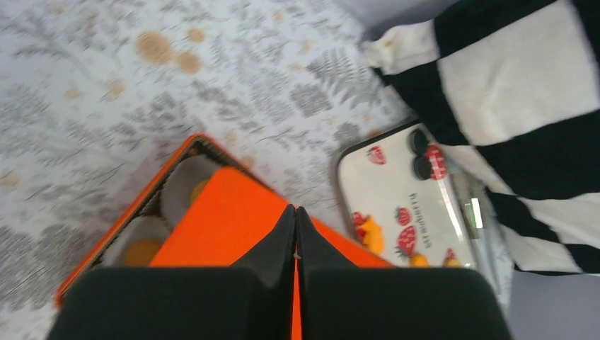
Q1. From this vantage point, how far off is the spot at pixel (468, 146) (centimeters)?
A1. 49.3 centimeters

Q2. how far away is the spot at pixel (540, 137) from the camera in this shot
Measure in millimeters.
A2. 424 millimeters

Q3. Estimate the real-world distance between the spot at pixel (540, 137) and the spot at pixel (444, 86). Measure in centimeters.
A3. 14.9 centimeters

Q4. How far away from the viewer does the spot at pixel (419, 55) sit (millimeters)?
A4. 481 millimeters

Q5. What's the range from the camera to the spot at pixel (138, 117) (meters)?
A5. 0.341 meters

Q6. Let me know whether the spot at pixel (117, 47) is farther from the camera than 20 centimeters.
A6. Yes

